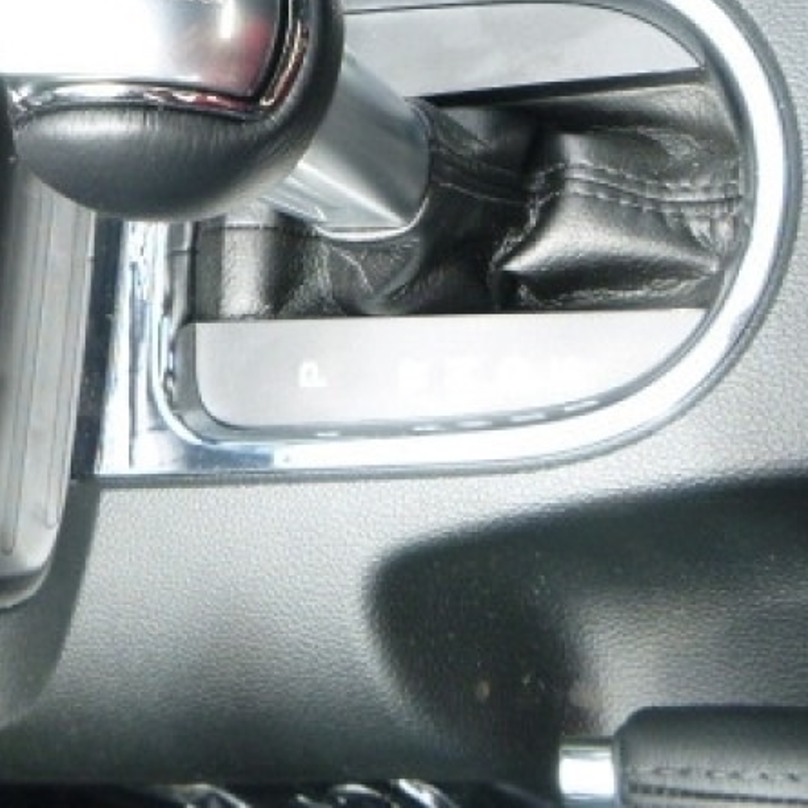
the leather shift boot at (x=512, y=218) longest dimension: 12.9 centimeters
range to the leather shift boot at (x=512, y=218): 63.9 centimeters
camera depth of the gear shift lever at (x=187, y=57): 48.8 centimeters
